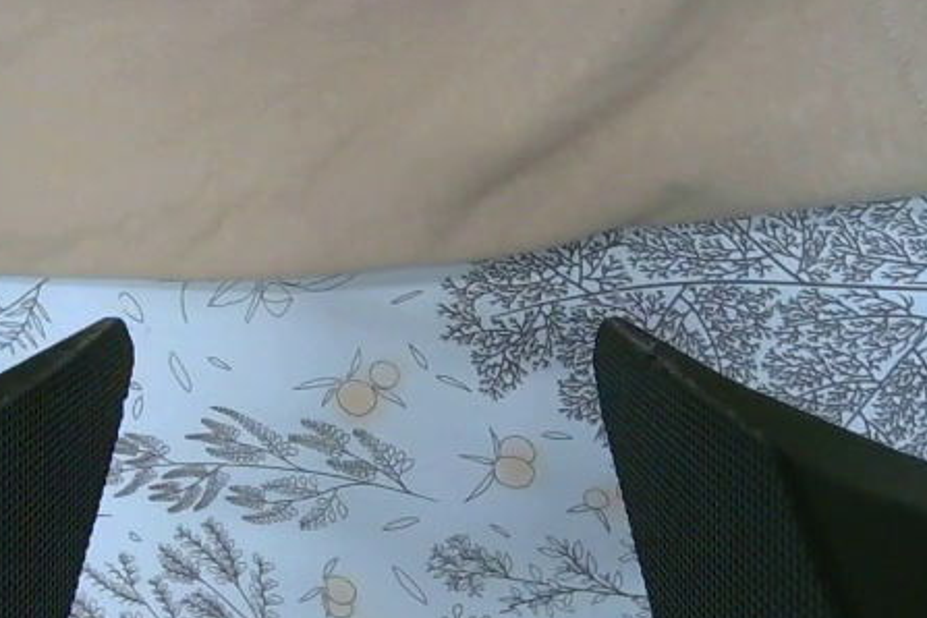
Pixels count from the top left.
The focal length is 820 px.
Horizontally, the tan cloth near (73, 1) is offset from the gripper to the left.
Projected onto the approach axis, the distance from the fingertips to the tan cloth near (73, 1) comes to 12.5 centimetres.
